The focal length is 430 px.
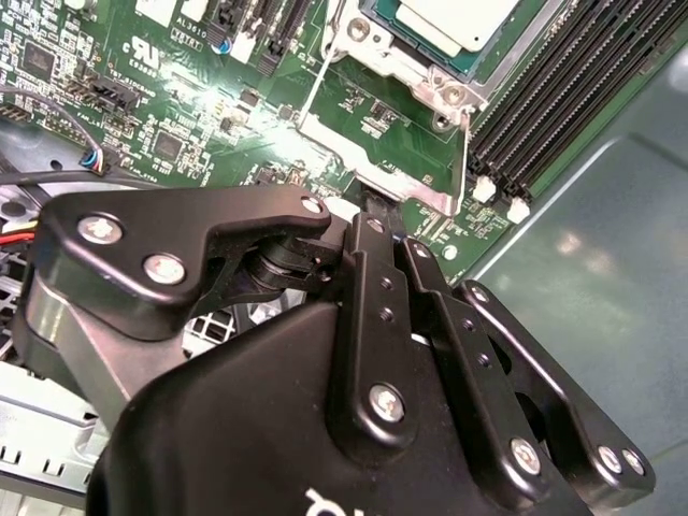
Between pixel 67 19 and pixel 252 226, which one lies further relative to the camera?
pixel 67 19

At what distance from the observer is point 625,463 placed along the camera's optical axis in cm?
8.9

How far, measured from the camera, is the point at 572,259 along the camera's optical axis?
194mm

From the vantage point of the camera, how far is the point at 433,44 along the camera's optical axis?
163 millimetres

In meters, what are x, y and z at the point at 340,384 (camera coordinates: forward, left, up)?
(0.070, 0.000, -0.021)

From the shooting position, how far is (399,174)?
0.643ft

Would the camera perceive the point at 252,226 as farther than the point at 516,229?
No

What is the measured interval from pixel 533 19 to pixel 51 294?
7.14 inches

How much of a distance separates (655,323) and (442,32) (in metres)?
0.21

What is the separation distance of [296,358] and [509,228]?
0.17 metres

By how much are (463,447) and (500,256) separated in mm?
155

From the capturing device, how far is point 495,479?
67mm

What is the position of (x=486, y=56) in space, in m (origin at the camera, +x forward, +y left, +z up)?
(0.169, -0.058, 0.080)

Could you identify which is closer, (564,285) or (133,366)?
(133,366)

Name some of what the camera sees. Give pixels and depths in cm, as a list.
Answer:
- cpu cover (418,189): 19.2 cm
- locking lever (313,91): 17.9 cm

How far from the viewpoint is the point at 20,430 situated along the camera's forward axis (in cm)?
18.3

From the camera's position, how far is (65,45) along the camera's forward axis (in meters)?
0.17

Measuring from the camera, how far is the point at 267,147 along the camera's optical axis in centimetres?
19.4
